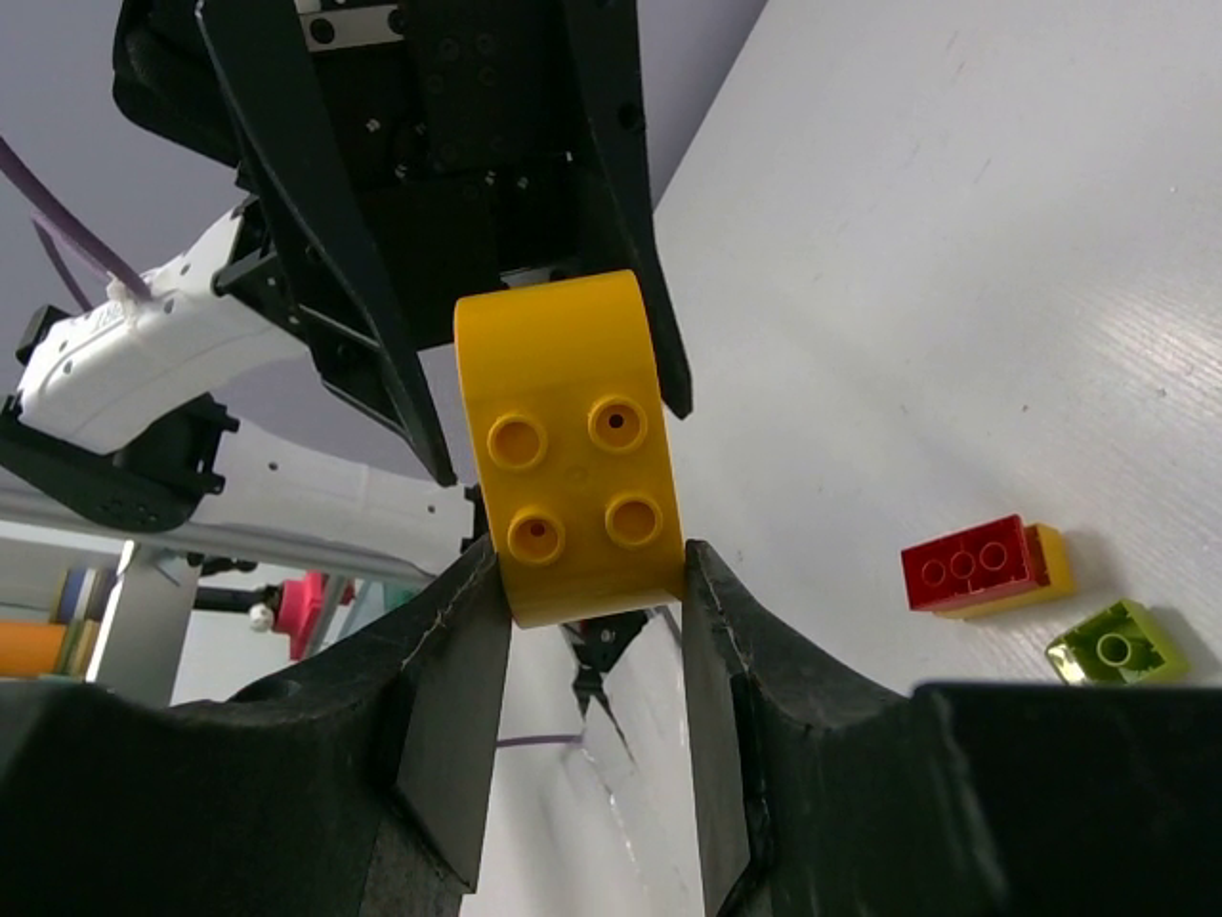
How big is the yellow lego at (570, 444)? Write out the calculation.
Real size ≈ 6.1 cm
Edge pixels: (542, 284), (601, 615)
Apparent size = √((601 - 542)² + (615 - 284)²) = 336 px
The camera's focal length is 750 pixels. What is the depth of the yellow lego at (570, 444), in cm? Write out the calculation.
Distance from the camera = focal length · real size / apparent size = 750 · 6.1 / 336 = 13.6 cm
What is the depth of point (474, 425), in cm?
12.6
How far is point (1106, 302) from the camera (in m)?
0.37
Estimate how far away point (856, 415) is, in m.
0.49
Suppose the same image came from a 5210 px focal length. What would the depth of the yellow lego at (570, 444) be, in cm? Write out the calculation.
Distance from the camera = focal length · real size / apparent size = 5210 · 6.1 / 336 = 94.6 cm
